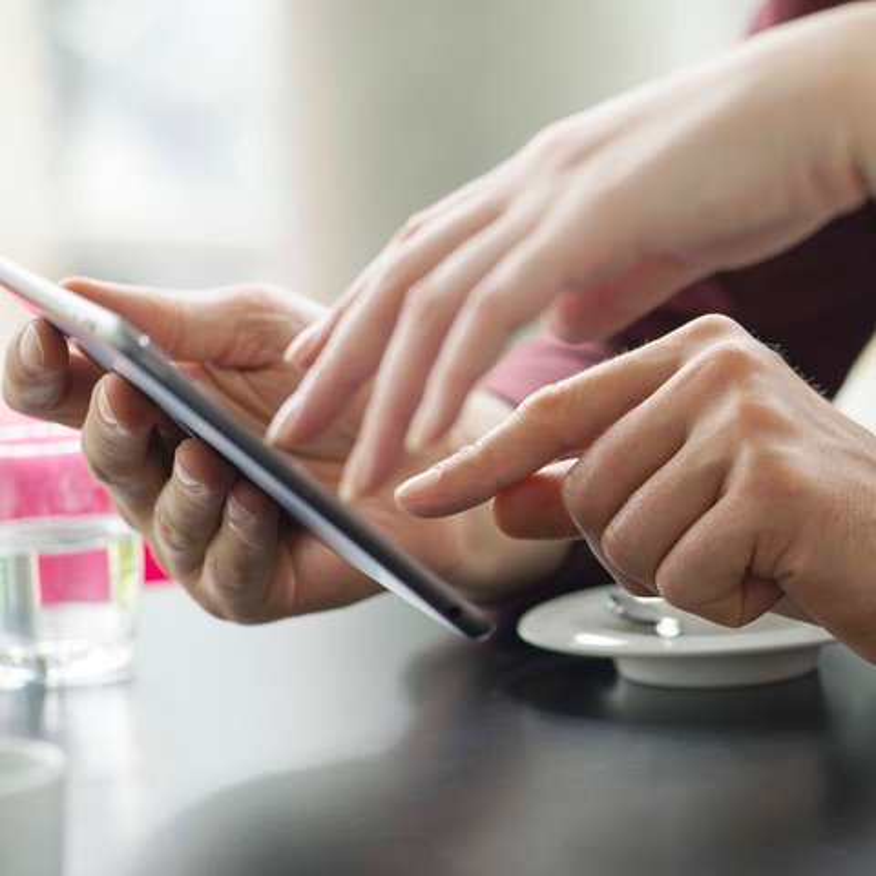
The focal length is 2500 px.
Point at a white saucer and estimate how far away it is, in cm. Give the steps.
Position in the image: (674, 654)
Opposite edges: (517, 628), (816, 661)
Span in pixels = sqrt((816 - 517)^2 + (661 - 628)^2) = 301 px
Physical span ≈ 12.5 cm
Depth = focal length * physical span / span in pixels = 2500 * 12.5 / 301 = 103.8 cm
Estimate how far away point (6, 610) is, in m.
1.117
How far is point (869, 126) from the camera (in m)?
0.888
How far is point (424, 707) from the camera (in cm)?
102.7
